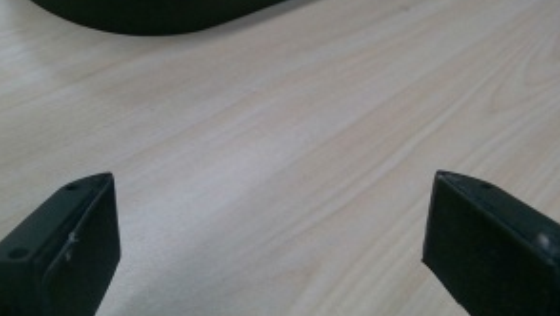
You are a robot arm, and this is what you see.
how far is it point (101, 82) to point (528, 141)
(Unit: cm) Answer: 21.0 cm
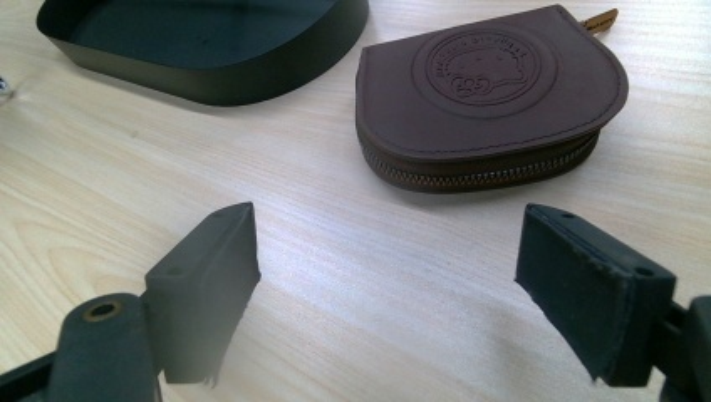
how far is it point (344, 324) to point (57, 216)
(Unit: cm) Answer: 18.4 cm
